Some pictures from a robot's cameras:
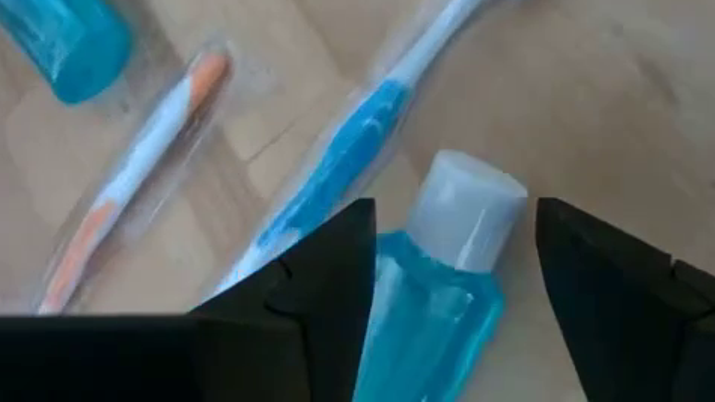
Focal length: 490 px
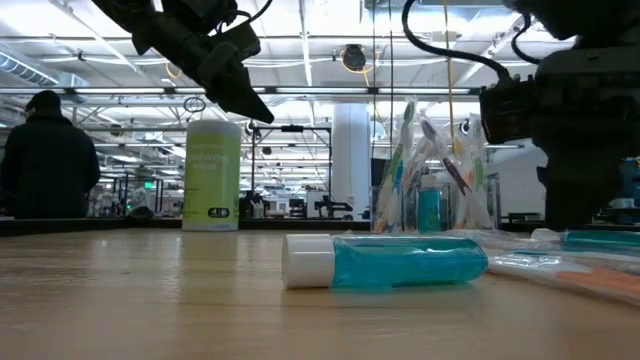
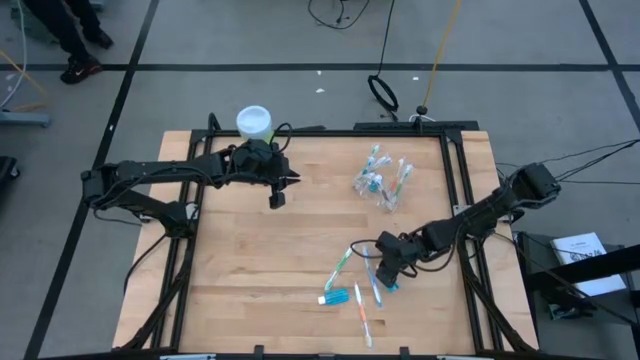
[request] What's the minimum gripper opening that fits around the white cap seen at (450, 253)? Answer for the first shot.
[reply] I'd say 2.3 centimetres.
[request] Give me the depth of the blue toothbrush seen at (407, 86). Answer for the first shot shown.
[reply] 12.6 centimetres, roughly.
